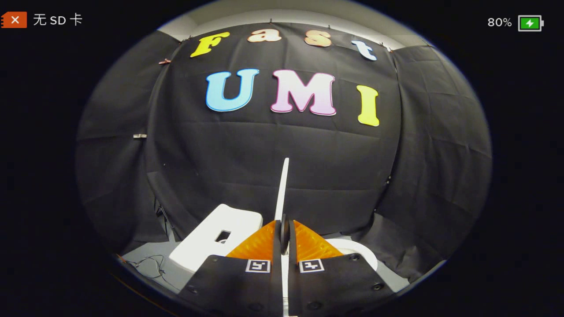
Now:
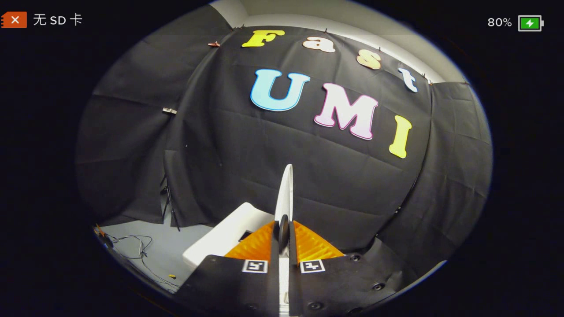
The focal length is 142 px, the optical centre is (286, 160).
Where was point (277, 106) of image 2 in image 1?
[233, 105]
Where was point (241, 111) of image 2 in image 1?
[201, 119]
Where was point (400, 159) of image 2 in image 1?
[373, 128]
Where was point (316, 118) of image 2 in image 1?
[273, 106]
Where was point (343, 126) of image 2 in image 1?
[301, 107]
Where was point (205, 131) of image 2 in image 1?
[176, 146]
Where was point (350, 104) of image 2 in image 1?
[305, 84]
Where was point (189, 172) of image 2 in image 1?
[174, 188]
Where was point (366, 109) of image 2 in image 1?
[323, 86]
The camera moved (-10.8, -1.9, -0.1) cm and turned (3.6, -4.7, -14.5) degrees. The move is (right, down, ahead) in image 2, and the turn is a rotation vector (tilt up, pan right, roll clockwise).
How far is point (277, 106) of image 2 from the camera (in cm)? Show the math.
Match in image 1: (233, 105)
Lens distortion: too large to triangulate
Depth by eye ≈ 78.8 cm
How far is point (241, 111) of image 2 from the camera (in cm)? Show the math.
Match in image 1: (201, 119)
Lens distortion: too large to triangulate
Depth by eye ≈ 80.7 cm
